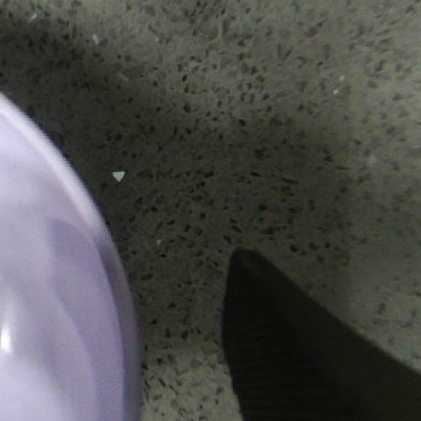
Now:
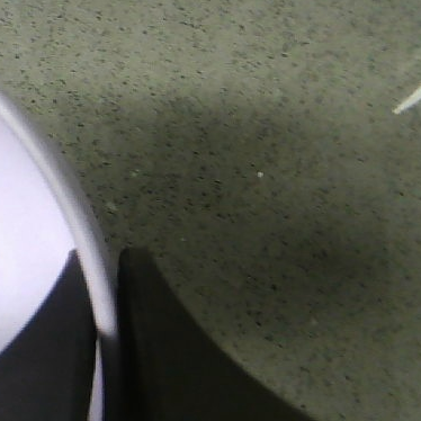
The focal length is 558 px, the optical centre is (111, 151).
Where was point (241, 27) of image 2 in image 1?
out of view
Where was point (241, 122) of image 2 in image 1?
[336, 50]
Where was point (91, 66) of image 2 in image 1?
out of view
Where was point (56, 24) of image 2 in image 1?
out of view
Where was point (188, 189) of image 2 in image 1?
[232, 201]
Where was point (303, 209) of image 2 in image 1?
out of view
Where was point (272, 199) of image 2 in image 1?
[397, 210]
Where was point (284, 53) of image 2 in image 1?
out of view
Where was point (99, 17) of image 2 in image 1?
out of view
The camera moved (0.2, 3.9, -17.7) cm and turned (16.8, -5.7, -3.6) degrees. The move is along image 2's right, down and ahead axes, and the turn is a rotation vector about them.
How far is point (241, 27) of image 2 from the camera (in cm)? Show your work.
In image 1: out of view, so can't triangulate
Depth: about 34.6 cm
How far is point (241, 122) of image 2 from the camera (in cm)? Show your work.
In image 1: (336, 50)
Lens distortion: small
Without the rotation = (336, 50) rotated by (-16.8, 5.7, 3.6) degrees = (403, 231)
Parallax in x = 403 - 241 = 162 px
Pixels from centre = 403 - 111 = 292 px
Depth = (focal length * move right - pixels from centre * move ahead) / parallax = (558 * 0.2 - 292 * (-17.7)) / 162 = (111.6 - (-5168.4)) / 162 = 5280 / 162 = 32.6 cm
